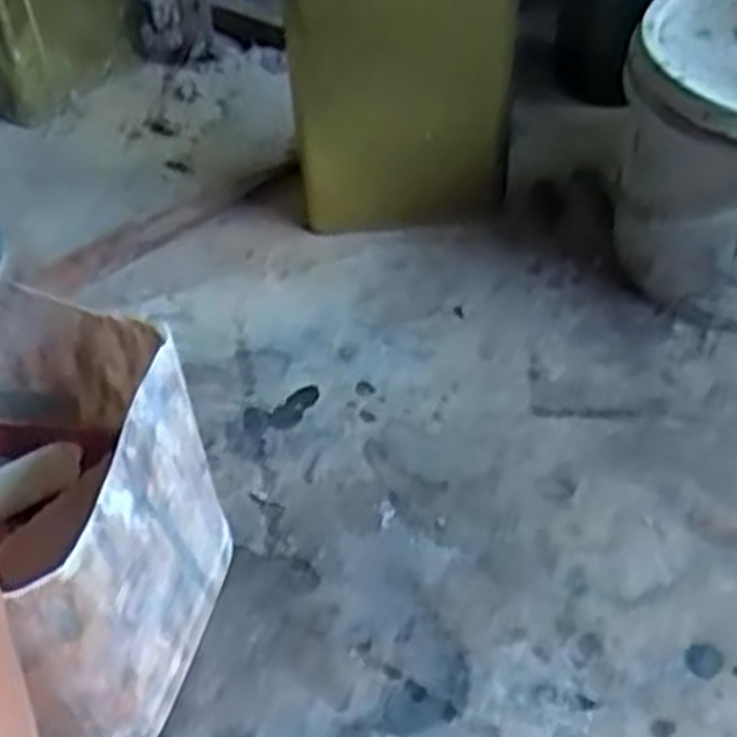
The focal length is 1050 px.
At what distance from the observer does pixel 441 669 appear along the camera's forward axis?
23.41 inches

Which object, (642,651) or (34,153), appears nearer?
(642,651)

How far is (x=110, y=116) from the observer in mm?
991

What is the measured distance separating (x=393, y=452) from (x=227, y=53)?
1.809ft

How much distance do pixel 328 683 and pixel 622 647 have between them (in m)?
0.17

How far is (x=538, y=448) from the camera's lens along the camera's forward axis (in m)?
0.70

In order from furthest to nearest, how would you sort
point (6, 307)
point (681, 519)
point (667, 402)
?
point (667, 402)
point (681, 519)
point (6, 307)

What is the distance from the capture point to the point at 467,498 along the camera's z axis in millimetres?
669

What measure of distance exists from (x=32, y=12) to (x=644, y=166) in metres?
0.59

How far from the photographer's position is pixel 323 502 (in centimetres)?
67.1

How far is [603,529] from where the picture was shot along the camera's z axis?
0.65 metres

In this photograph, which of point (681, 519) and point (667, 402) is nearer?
point (681, 519)

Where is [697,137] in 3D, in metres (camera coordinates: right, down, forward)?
(0.206, -0.145, 0.665)

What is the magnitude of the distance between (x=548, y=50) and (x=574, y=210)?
26.7 centimetres

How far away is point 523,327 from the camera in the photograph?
2.553ft

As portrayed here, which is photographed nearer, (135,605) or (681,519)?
(135,605)

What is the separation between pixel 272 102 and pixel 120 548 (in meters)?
0.64

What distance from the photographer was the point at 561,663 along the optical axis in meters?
0.60

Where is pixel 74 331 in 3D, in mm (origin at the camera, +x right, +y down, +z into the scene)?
(-166, -21, 583)

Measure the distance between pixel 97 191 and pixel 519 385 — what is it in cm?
42.5

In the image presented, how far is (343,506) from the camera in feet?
2.19

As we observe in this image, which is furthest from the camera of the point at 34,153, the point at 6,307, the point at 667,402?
the point at 34,153

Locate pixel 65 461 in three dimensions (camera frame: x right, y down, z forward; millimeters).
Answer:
(-163, 50, 558)
